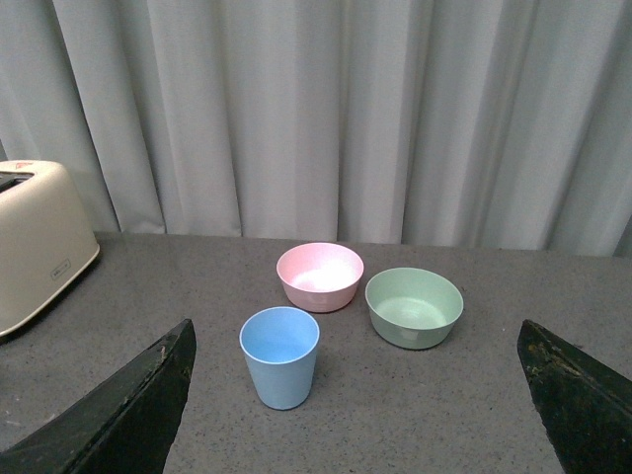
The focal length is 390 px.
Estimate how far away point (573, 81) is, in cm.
54.3
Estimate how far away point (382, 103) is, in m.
0.570
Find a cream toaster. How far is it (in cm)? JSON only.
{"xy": [49, 246], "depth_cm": 52.6}
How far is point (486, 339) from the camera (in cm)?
48.3
